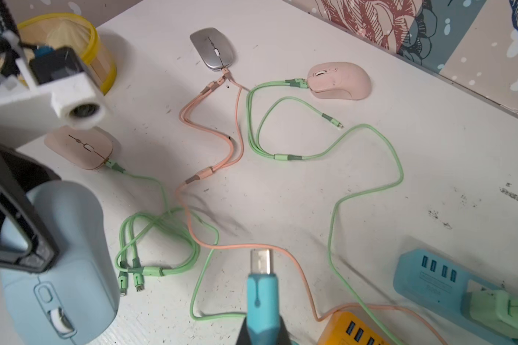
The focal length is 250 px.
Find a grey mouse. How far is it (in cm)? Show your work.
Location: (209, 41)
Edge pixels: (200, 55), (227, 39)
Span in the image = sqrt((227 - 200)^2 + (55 - 39)^2) = 31 px
Physical span ≈ 5.9 cm
Distance from the camera = focal length * physical span / span in the image = 250 * 5.9 / 31 = 47.6 cm
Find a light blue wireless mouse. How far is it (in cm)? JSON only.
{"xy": [62, 303], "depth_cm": 15.5}
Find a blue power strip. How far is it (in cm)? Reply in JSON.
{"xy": [432, 281], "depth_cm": 27.4}
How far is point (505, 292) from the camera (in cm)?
22.7
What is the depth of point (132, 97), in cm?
43.3
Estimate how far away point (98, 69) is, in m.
0.414
